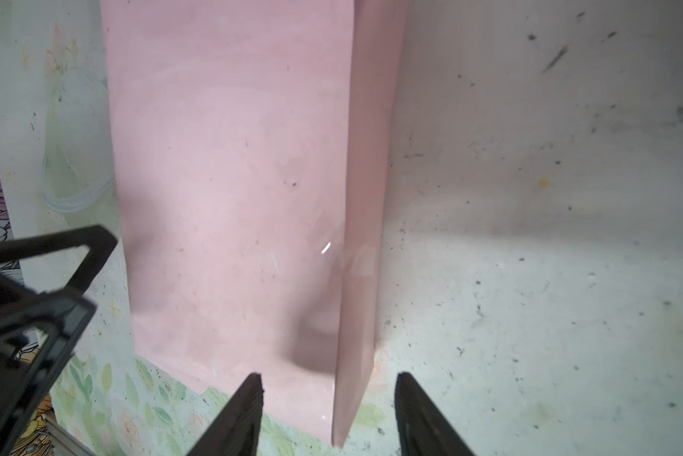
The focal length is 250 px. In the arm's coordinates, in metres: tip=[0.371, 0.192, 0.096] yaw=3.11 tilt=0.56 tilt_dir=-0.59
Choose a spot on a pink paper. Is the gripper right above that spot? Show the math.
Pink paper: pixel (251, 89)
Where the gripper would land: (332, 379)
Error right in the picture ≈ -0.033 m
Error up in the picture ≈ 0.101 m
Picture right, in the arm's axes = (cos(yaw), sin(yaw)) = (cos(3.11), sin(3.11)) = (-1.000, 0.032)
Picture up, in the arm's axes = (-sin(yaw), cos(yaw)) = (-0.032, -1.000)
Move = error right · picture right + error up · picture up = -0.033 · (-1.000, 0.032) + 0.101 · (-0.032, -1.000) = (0.030, -0.102) m
Goal = tip + move = (0.371, 0.192) + (0.030, -0.102) = (0.401, 0.090) m
Length of the move = √(0.030² + (-0.102)²) = 0.106 m
Lined up (within 0.02 m)? 0.106 ≥ 0.02, so no
